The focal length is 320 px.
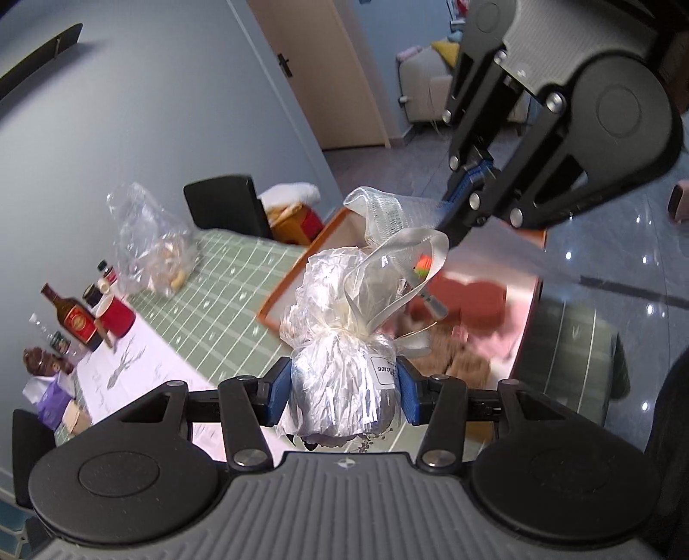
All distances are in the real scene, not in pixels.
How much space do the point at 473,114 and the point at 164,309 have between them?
2.571 feet

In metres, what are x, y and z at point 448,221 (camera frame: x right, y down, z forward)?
(0.053, -0.034, 0.159)

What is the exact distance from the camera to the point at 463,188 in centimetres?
14.4

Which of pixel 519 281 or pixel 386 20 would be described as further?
pixel 386 20

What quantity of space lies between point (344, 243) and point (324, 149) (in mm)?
2759

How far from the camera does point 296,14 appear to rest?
5.849 ft

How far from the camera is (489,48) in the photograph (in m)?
0.106

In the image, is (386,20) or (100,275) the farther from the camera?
(386,20)

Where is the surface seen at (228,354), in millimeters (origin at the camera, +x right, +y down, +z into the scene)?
(-204, 115, 522)

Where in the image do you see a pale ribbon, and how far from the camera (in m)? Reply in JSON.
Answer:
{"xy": [387, 275], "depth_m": 0.148}

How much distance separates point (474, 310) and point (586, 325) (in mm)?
165

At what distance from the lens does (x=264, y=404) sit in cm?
9.9

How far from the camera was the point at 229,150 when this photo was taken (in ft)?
3.876

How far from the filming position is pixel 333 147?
285.5 cm

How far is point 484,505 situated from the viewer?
0.143ft

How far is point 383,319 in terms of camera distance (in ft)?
0.485

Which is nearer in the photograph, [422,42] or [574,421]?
[574,421]

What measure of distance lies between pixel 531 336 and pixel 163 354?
2.180ft
